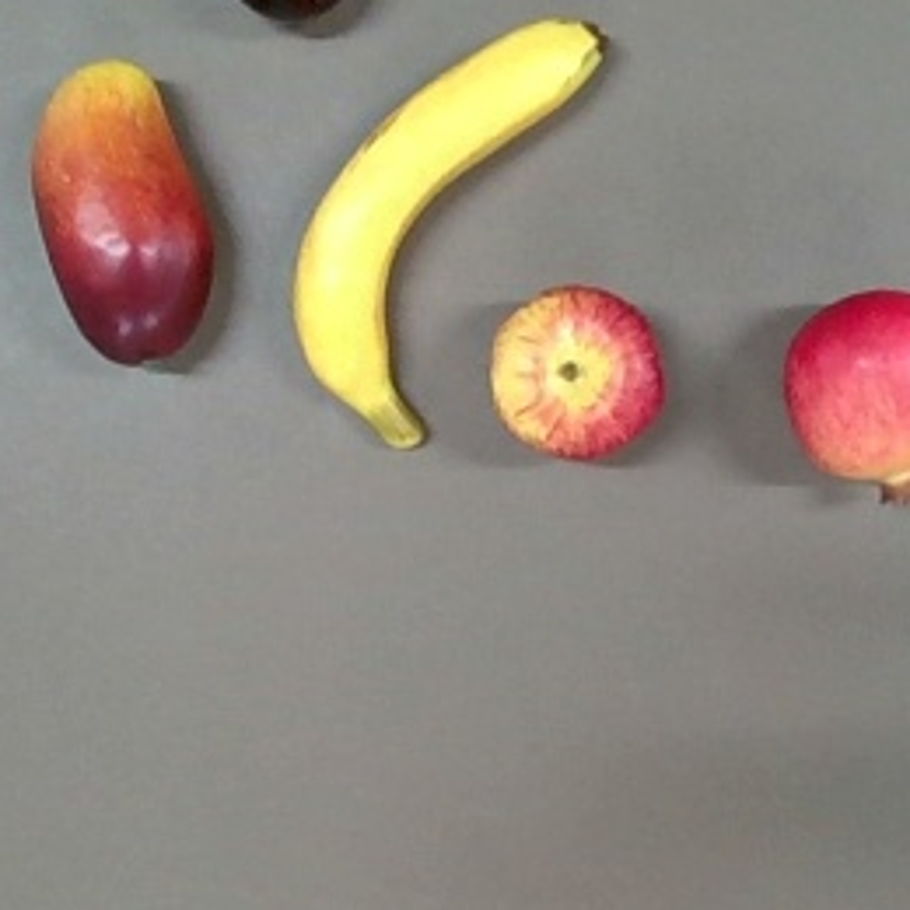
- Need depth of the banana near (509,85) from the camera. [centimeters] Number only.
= 54.9
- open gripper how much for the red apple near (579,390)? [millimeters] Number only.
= 67
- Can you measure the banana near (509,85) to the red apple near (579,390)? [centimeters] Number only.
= 12.9
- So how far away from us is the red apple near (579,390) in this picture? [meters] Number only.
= 0.537
